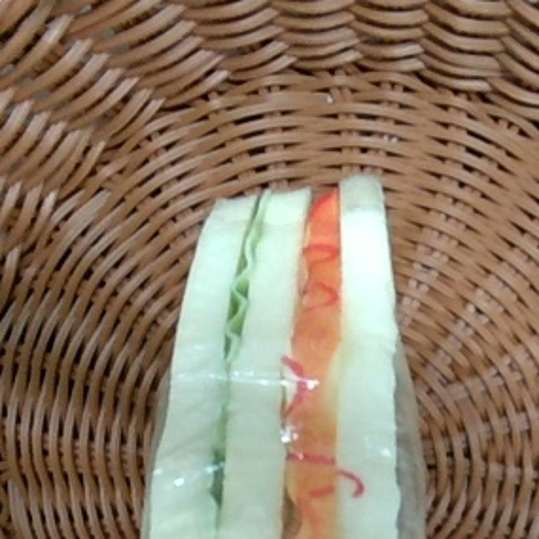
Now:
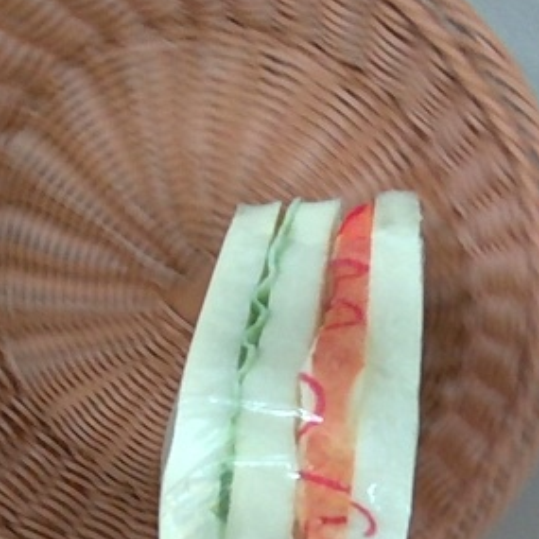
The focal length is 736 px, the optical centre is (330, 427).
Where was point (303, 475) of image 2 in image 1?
moved
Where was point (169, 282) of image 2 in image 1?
hidden
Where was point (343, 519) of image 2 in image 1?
moved
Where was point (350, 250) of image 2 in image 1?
moved
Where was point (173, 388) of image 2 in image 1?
out of view
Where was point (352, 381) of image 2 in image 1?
moved
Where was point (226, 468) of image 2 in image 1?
moved
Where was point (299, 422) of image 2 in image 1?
moved
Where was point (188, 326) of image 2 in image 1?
hidden
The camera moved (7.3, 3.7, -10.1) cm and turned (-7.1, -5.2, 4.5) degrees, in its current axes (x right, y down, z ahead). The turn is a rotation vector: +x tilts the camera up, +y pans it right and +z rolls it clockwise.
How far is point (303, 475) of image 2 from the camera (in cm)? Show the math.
In image 1: it moved, so can't triangulate
Depth ≈ 14.2 cm
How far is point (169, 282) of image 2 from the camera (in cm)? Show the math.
In image 1: hidden, so can't triangulate
Depth ≈ 32.3 cm
